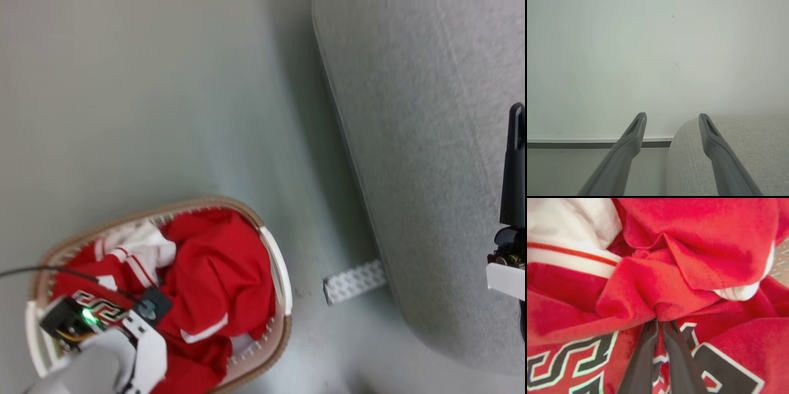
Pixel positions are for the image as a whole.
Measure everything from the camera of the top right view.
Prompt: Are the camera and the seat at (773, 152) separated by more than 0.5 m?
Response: No

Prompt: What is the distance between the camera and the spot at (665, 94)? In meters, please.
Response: 0.567

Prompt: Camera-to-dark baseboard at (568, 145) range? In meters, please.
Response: 0.683

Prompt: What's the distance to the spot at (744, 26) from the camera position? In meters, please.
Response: 0.454

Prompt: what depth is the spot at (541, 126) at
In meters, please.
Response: 0.641

